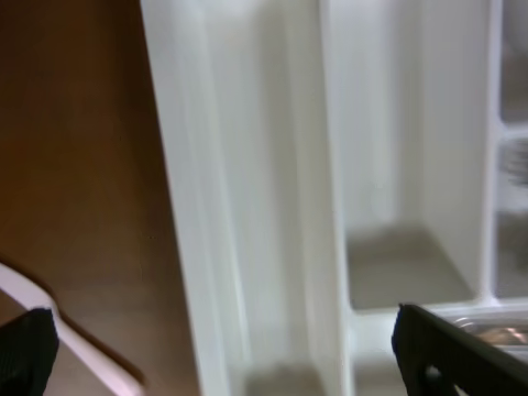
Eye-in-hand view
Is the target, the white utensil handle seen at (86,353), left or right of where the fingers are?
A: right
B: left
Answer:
B
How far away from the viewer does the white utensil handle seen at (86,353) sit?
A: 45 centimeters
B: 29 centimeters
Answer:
B
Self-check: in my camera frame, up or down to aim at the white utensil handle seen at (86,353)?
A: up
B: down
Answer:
B
